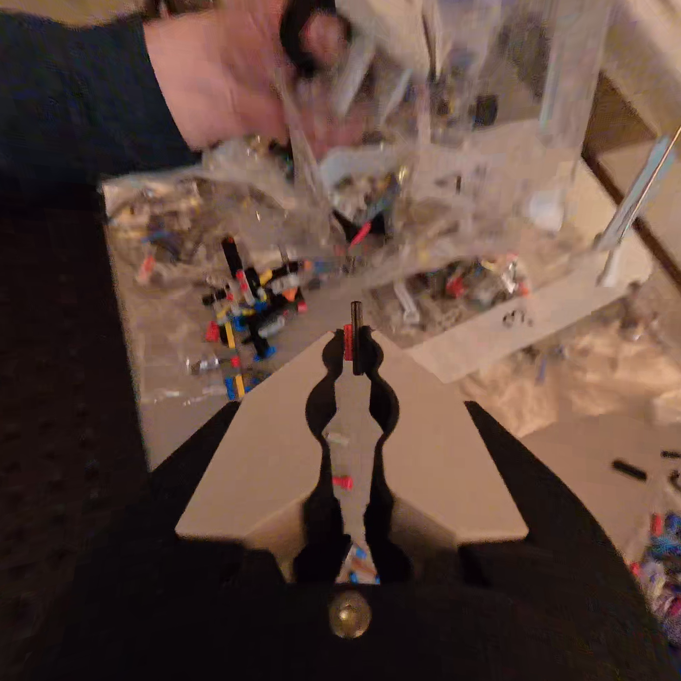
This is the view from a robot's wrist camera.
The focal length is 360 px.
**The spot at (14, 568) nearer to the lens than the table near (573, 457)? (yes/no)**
Yes.

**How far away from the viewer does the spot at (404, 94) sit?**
Approx. 19.6 centimeters.

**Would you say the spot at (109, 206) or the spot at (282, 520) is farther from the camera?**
The spot at (109, 206).

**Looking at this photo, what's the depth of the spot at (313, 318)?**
Approx. 31.5 centimeters.

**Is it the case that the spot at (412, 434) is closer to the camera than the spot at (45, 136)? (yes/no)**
Yes.

